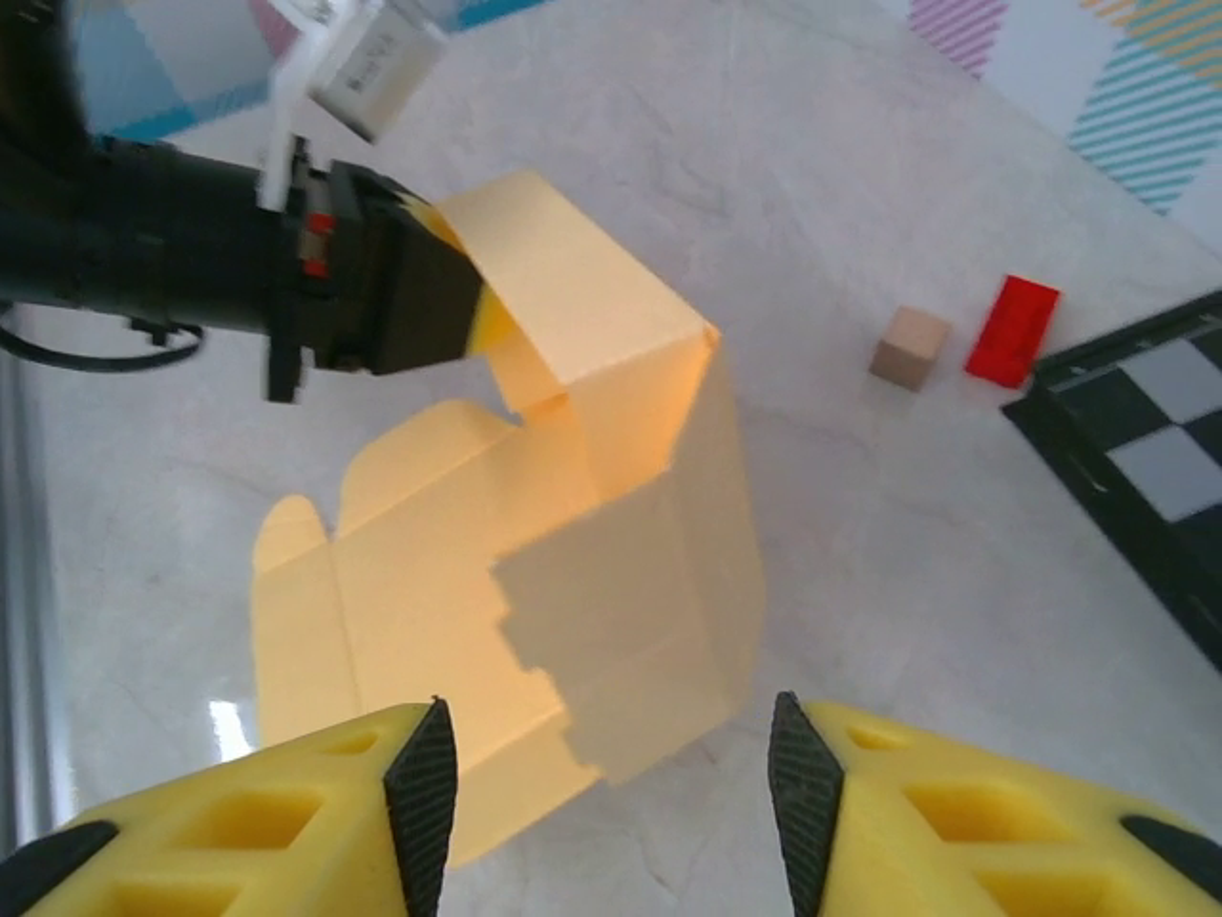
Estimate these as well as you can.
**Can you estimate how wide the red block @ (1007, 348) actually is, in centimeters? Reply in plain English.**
Approximately 3.1 cm.

